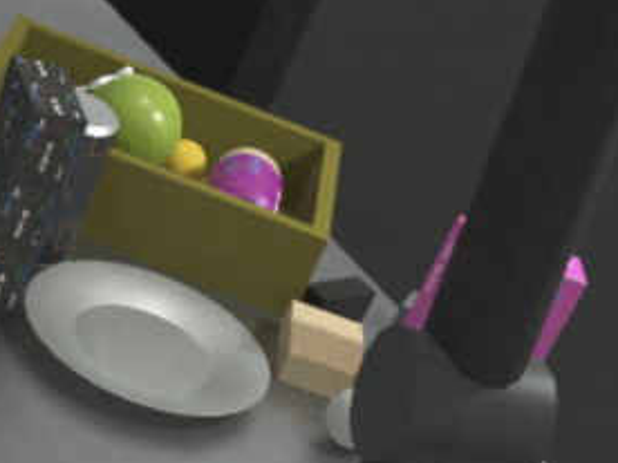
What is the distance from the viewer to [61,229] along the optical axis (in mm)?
1286

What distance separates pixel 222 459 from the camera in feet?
3.860

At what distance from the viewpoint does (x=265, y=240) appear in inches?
53.52

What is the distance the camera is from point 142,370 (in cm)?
122.6

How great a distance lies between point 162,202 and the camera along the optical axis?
1.351 meters

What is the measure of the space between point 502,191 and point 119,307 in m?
0.433

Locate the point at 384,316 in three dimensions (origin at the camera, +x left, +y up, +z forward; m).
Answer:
(-0.061, -0.070, 1.456)

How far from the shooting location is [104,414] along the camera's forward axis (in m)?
1.165

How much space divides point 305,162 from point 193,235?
7.92 inches

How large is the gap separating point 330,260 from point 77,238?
24.6cm

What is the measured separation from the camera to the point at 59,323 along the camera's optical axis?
122.4 cm

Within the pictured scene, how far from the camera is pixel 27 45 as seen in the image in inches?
59.14

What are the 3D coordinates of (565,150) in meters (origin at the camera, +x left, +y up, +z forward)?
(-0.131, 0.041, 0.924)
